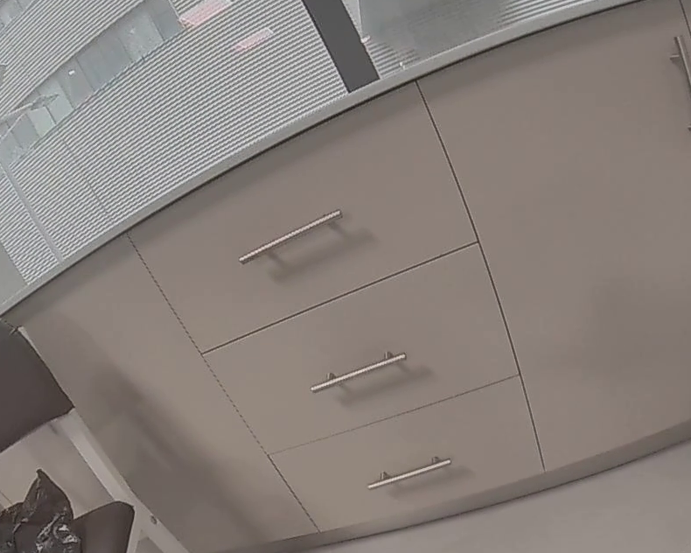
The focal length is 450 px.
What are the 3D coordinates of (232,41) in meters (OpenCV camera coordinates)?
(-0.241, -0.532, 0.961)

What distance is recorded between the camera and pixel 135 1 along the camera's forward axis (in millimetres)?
944

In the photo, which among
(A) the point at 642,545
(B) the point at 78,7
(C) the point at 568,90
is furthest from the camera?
(B) the point at 78,7

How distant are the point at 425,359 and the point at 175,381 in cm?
41.0

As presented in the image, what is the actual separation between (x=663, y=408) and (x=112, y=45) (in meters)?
1.389

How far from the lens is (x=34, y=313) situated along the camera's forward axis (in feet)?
2.231

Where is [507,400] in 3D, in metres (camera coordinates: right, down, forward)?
(0.260, 0.188, 0.682)

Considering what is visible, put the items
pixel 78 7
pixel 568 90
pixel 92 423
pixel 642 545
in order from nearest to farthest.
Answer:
pixel 568 90 → pixel 642 545 → pixel 92 423 → pixel 78 7

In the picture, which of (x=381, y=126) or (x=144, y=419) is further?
(x=144, y=419)

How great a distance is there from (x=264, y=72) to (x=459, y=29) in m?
0.432

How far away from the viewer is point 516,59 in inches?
20.68

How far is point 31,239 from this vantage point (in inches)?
47.67

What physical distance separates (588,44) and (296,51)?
62.6 cm

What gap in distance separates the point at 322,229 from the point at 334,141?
116 mm

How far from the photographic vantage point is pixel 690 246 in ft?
1.900

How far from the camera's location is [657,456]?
764 mm

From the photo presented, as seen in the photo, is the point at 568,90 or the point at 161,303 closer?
the point at 568,90

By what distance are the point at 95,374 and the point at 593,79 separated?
87.8cm

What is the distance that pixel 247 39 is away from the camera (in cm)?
95.5

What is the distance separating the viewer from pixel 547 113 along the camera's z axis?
0.544m

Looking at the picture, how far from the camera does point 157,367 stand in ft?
2.301

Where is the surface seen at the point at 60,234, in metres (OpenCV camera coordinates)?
(-0.827, -0.151, 1.191)

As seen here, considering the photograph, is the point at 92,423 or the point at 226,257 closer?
the point at 226,257
